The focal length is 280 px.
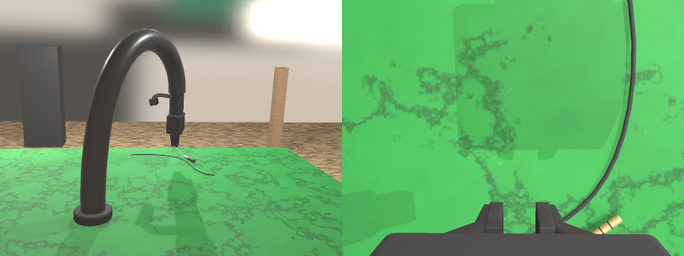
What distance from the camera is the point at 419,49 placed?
19.9cm

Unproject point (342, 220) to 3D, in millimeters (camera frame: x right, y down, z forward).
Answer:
(-133, 72, 222)

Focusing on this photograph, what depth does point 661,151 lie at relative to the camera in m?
0.209

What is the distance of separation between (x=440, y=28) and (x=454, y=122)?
2.63 inches

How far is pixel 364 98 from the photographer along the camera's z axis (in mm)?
205

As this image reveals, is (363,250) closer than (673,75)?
No

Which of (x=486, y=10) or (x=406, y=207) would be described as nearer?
(x=486, y=10)

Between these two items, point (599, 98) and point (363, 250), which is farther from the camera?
point (363, 250)

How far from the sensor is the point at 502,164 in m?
0.212

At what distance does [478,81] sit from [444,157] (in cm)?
6.2

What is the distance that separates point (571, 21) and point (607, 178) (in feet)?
0.377

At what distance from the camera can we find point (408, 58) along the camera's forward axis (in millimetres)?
200

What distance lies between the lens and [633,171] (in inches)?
8.33

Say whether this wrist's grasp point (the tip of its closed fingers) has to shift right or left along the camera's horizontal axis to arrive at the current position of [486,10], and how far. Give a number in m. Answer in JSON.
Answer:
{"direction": "left", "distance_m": 0.021}

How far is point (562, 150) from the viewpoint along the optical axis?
210mm

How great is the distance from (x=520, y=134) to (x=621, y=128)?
0.073 m

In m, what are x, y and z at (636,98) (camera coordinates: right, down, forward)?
(0.088, -0.021, 0.202)

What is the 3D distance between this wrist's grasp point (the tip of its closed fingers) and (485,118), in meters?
0.085

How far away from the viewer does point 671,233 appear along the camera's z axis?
22.0 centimetres

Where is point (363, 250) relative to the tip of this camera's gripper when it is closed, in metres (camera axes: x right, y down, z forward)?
(-0.123, 0.047, 0.078)

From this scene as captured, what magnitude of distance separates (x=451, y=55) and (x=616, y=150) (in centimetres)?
13.7

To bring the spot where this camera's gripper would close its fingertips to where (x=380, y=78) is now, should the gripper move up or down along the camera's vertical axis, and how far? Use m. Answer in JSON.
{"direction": "up", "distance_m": 0.085}

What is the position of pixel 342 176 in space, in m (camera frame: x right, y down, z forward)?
(-0.129, 0.037, 0.216)

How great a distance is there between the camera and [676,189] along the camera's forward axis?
0.701 ft
